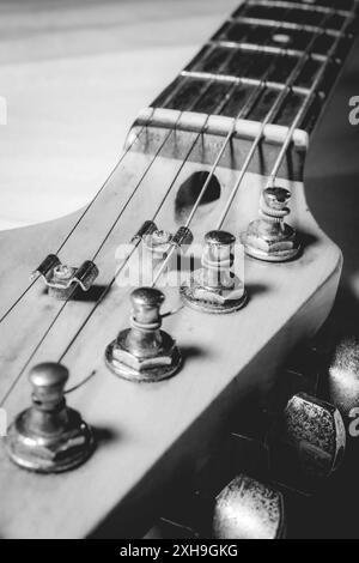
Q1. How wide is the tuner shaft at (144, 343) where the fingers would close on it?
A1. 0.5 inches

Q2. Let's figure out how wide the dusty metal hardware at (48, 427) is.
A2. 0.6 inches

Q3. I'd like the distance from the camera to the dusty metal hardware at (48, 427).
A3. 7.8 inches

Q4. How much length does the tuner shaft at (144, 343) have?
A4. 0.7 inches

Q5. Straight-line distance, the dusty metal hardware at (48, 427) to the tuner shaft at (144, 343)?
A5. 1.2 inches

